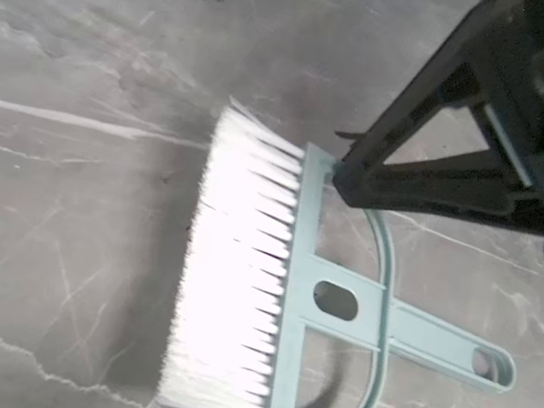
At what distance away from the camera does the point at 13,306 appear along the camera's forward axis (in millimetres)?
155

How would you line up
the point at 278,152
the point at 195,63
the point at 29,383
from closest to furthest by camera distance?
the point at 29,383 → the point at 278,152 → the point at 195,63

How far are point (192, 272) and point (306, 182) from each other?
6.1 cm

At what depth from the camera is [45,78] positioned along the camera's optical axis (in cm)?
20.8

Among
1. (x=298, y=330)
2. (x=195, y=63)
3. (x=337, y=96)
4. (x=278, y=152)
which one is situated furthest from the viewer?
(x=337, y=96)

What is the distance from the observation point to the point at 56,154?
192mm

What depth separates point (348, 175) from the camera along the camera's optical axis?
206mm

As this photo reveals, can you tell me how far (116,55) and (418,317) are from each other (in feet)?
0.568

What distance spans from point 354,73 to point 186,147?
12.3 cm

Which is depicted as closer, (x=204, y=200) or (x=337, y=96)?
(x=204, y=200)

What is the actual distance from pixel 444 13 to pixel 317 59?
0.431 feet

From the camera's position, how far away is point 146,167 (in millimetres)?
209

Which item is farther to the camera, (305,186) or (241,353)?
(305,186)

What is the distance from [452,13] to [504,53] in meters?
0.272

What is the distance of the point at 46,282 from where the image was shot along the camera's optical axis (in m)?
0.164

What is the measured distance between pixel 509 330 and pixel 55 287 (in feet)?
0.716

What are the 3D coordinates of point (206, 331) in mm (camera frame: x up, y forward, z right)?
(-39, 157, -22)

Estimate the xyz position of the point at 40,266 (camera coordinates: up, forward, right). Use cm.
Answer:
(-2.0, 16.6, -8.3)

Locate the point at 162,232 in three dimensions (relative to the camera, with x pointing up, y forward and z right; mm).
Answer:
(-11, 197, -45)

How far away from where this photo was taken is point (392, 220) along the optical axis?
0.863 ft

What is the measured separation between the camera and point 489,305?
0.874ft

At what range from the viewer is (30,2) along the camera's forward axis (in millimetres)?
224

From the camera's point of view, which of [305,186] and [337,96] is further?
[337,96]
